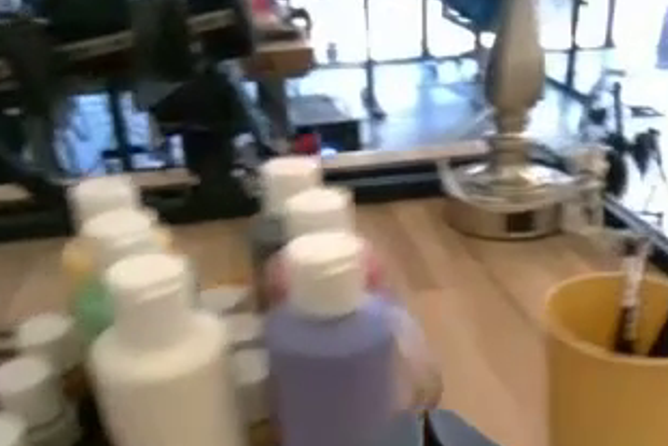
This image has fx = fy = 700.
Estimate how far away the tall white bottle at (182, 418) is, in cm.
23.9
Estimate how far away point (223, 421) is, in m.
0.252
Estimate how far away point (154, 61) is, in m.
0.421
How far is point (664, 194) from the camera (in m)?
2.885
